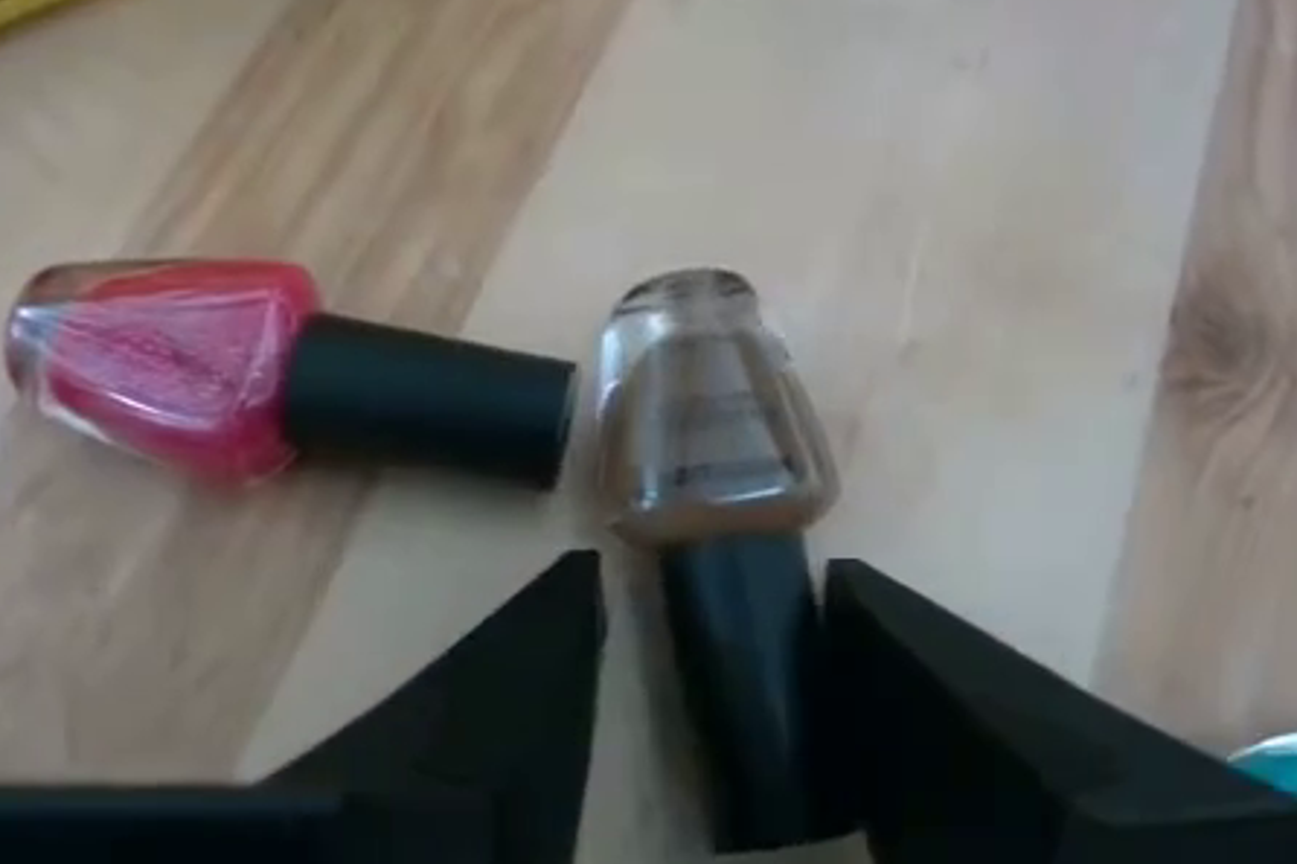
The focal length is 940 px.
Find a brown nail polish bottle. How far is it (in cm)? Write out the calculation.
Location: (716, 472)
Endpoints: (649, 280), (834, 834)
Size in pixels = sqrt((834 - 649)**2 + (834 - 280)**2) = 584 px
Actual size ~ 6.3 cm
Depth = focal length * actual size / size in pixels = 940 * 6.3 / 584 = 10.1 cm
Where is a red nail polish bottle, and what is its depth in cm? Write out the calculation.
Location: (178, 356)
Endpoints: (9, 368), (574, 373)
Size in pixels = sqrt((574 - 9)**2 + (373 - 368)**2) = 565 px
Actual size ~ 6.2 cm
Depth = focal length * actual size / size in pixels = 940 * 6.2 / 565 = 10.3 cm
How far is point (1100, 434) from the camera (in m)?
0.119
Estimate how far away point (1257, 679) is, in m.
0.109
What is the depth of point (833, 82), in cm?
13.4
